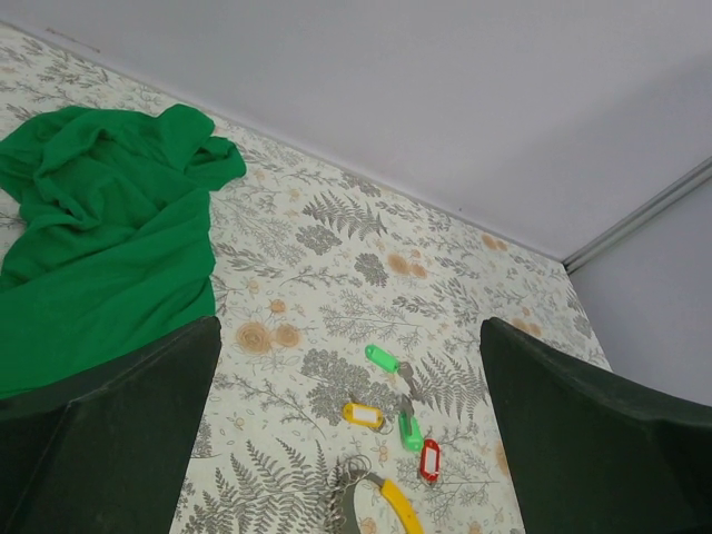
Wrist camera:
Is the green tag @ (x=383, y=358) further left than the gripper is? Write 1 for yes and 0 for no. 0
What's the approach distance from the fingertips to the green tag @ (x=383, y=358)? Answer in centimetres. 18.3
